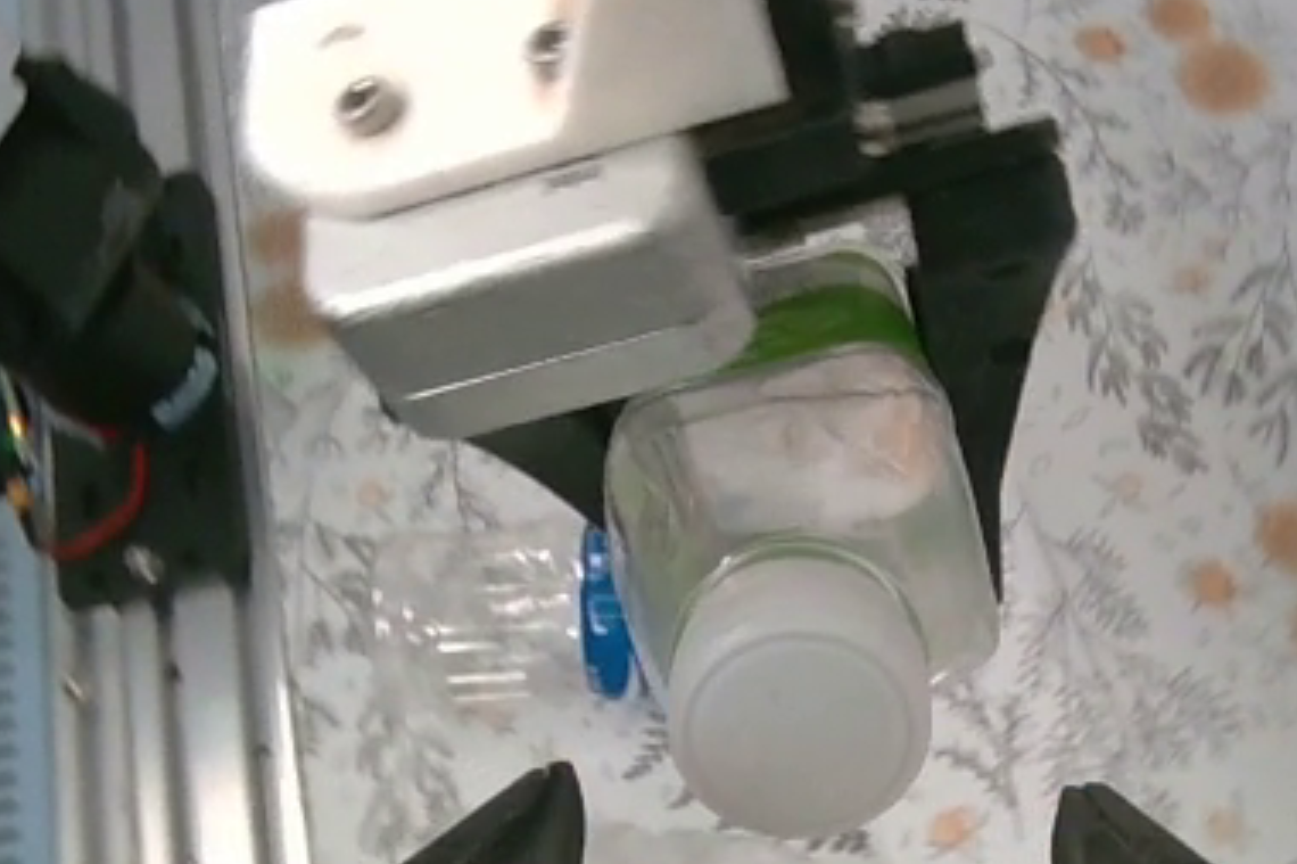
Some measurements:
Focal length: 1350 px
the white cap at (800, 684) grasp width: 30 mm
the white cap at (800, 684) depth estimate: 156 mm
